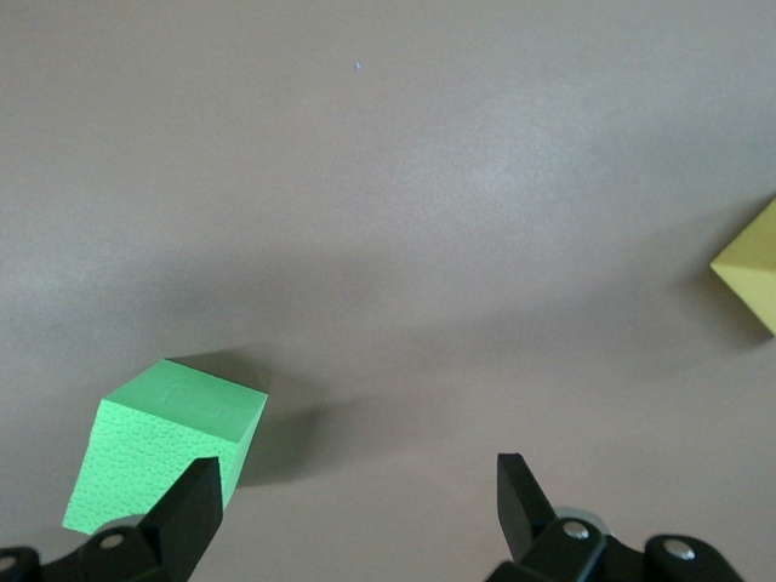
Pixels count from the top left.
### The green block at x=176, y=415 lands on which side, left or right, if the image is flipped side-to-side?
right

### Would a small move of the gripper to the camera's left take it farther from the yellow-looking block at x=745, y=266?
yes

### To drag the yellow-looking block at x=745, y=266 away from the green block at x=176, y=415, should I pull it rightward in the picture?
yes

